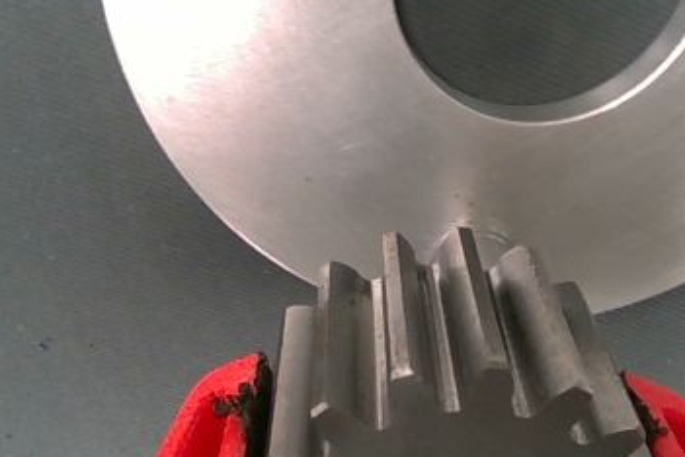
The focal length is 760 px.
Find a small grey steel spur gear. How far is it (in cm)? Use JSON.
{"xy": [457, 438], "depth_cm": 7.4}
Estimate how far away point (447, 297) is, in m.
0.082
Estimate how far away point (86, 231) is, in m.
0.137
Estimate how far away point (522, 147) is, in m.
0.126
